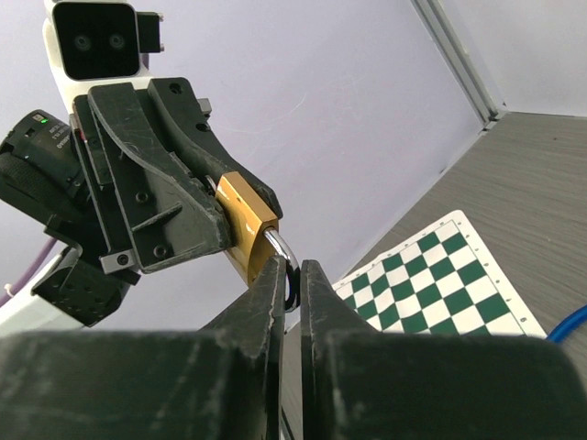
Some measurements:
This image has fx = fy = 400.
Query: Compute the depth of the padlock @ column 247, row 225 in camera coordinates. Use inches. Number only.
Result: 5.9
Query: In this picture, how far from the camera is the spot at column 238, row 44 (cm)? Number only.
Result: 68.7
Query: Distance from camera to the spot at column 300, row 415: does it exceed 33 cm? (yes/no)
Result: yes
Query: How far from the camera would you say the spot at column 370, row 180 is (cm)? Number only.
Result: 84.2
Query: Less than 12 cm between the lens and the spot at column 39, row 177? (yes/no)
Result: no
